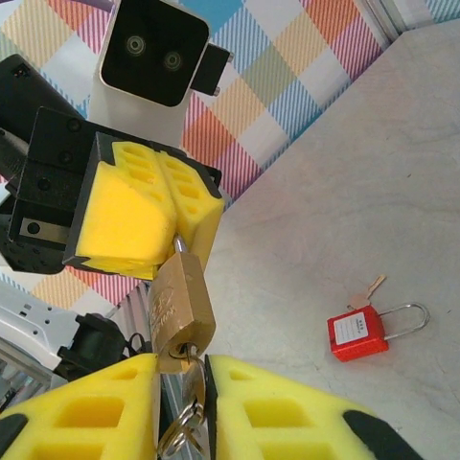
Prompt: A curtain drawn across the picture starting from the left side would cover which first, the brass padlock at <182, 320> or the red padlock at <356, 334>?
Response: the brass padlock

Prompt: If one person said the key at <358, 301> is left of the brass padlock at <182, 320> and another said the brass padlock at <182, 320> is left of the key at <358, 301>, which claim would be right, the second claim or the first claim?
Response: the second claim

Prompt: In a depth image where larger numbers mean farther from the camera, which would have the smaller value, the brass padlock at <182, 320> or the red padlock at <356, 334>?
Response: the brass padlock

Prompt: If the gripper is at the image centre, which way, left or right, must it move in the image to reach the key at <358, 301>?
Response: right

Prompt: In a depth map where nearer surfaces are rendered brighter, which of the brass padlock at <182, 320> or the red padlock at <356, 334> would appear brighter?
Response: the brass padlock

